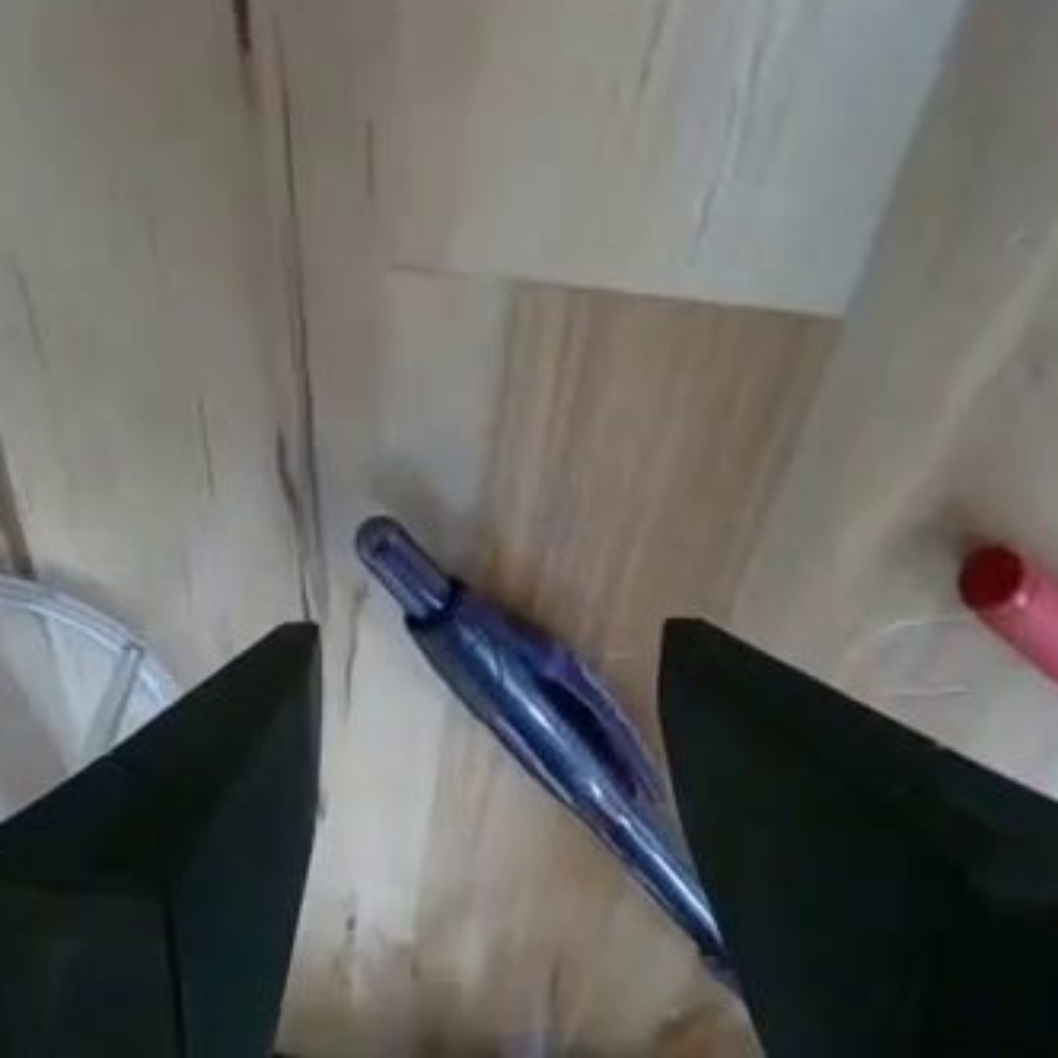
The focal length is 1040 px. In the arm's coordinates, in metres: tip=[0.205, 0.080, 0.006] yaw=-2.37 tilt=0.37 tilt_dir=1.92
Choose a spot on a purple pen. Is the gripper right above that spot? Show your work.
Purple pen: pixel (543, 718)
Spot straight below the gripper: (517, 542)
Offset right in the picture ≈ 0.006 m
Offset up in the picture ≈ -0.021 m
Picture right, in the arm's axes = (cos(yaw), sin(yaw)) = (cos(-2.37), sin(-2.37)) = (-0.717, -0.697)
Picture up, in the arm's axes = (-sin(yaw), cos(yaw)) = (0.697, -0.717)
Move = offset right × picture right + offset up × picture up = 0.006 × (-0.717, -0.697) + (-0.021) × (0.697, -0.717) = (-0.019, 0.011) m
New position = tip + move = (0.205, 0.080) + (-0.019, 0.011) = (0.186, 0.091) m
Length of the move = √((-0.019)² + 0.011²) = 0.022 m
Lined up (within 0.02 m)? 0.022 ≥ 0.02, so no
